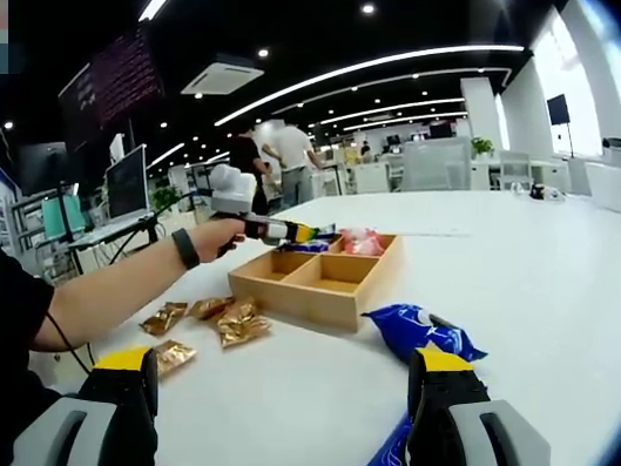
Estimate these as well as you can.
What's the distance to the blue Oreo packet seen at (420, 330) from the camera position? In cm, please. 18.6 centimetres
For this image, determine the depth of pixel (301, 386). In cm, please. 18.8 centimetres
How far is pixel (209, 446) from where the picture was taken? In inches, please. 4.9 inches
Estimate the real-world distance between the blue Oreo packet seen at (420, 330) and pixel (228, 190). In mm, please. 319 millimetres
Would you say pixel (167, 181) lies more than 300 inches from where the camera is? no
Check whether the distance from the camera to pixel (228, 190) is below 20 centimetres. no
